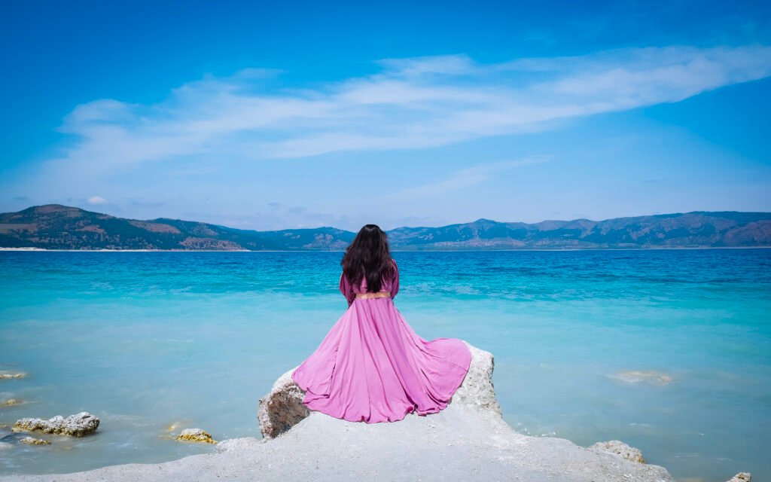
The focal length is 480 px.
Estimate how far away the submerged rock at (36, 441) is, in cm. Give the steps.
Edges: (21, 438), (49, 444)
True size: about 35.0 cm
Apparent size = sqrt((49 - 21)^2 + (444 - 438)^2) = 29 px
Depth = focal length * true size / apparent size = 480 * 35.0 / 29 = 579.3 cm
